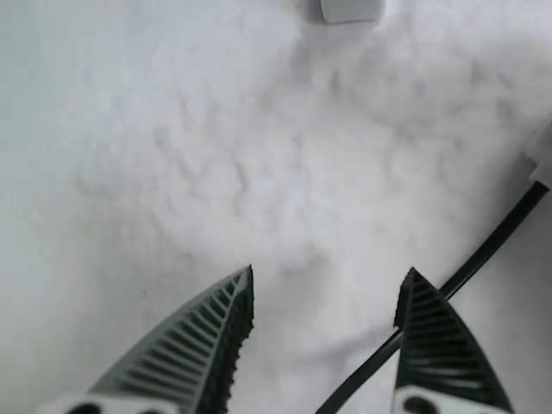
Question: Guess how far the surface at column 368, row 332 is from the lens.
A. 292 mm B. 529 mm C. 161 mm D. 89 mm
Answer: C.

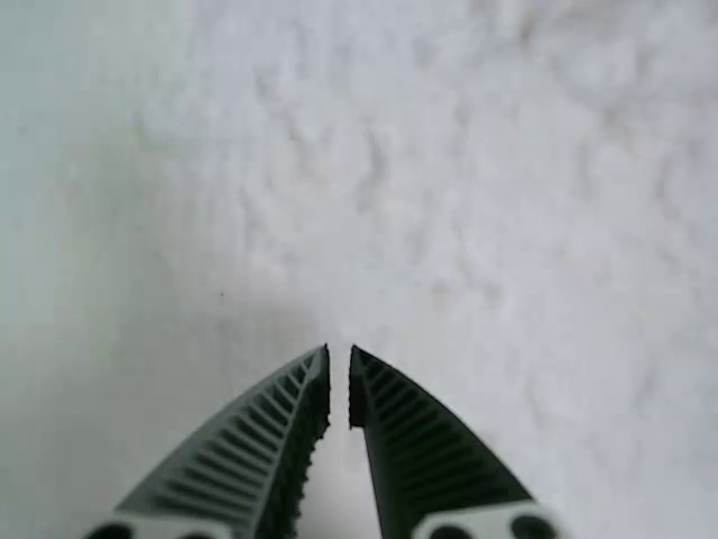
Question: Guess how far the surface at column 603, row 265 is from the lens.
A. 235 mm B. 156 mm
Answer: B.

